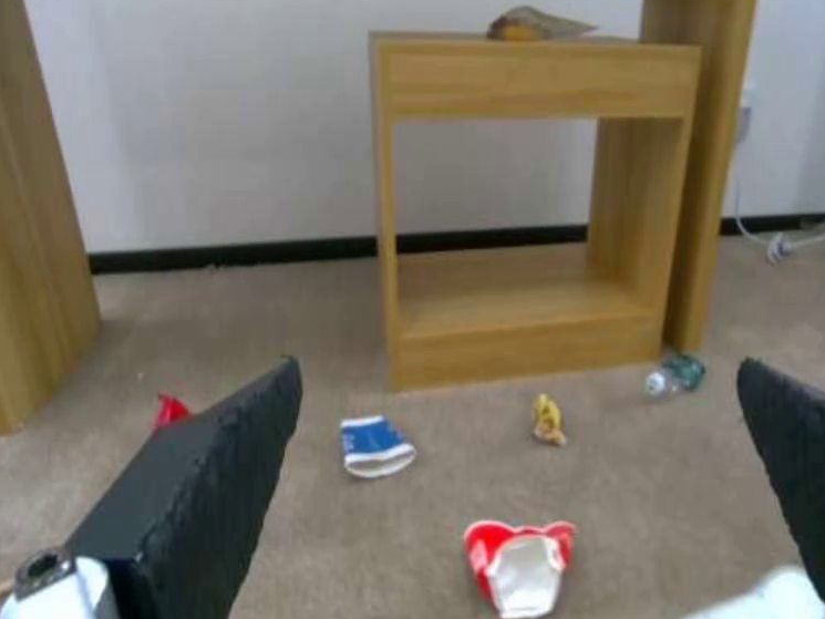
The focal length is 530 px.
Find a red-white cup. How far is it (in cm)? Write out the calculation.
Location: (519, 563)
Opposite edges: (472, 569), (564, 571)
Size in the image = sqrt((564 - 472)^2 + (571 - 569)^2) = 92 px
Physical size: about 11.8 cm
Distance from the camera = focal length * physical size / size in the image = 530 * 11.8 / 92 = 68.0 cm
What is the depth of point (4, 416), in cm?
91.5
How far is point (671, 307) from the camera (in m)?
1.190
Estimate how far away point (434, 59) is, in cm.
85.8
